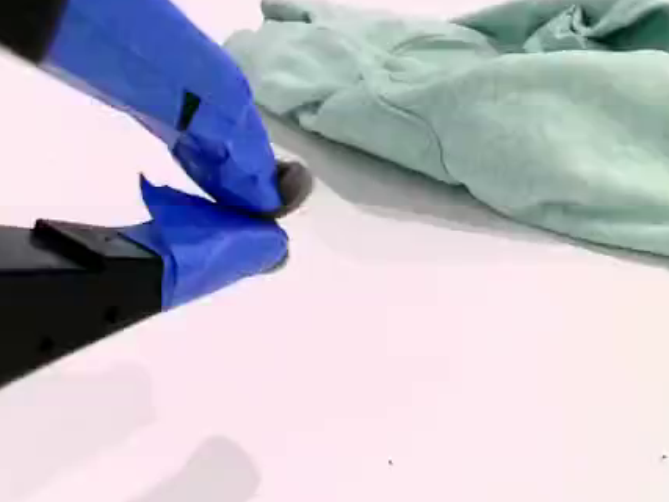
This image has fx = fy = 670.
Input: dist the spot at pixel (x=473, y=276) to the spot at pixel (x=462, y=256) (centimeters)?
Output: approx 1.1cm
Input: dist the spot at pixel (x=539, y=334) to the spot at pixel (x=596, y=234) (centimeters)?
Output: approx 4.8cm
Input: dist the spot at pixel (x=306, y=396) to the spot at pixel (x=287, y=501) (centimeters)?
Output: approx 2.9cm
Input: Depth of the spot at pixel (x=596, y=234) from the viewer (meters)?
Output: I'd say 0.200m.
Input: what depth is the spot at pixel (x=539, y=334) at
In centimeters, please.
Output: Close to 17.1cm.
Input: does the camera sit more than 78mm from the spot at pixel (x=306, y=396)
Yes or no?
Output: Yes
